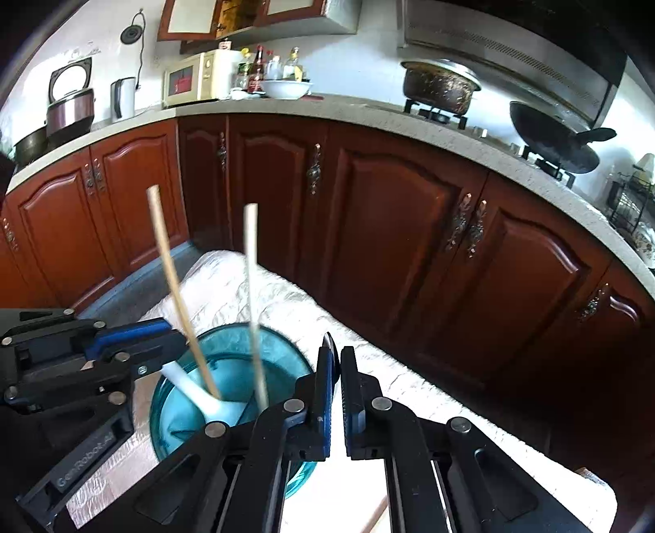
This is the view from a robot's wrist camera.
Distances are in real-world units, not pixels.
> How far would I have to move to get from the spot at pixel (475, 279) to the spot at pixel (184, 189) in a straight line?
About 48.7 inches
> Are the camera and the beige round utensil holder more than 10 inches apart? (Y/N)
There isn't a beige round utensil holder in this view.
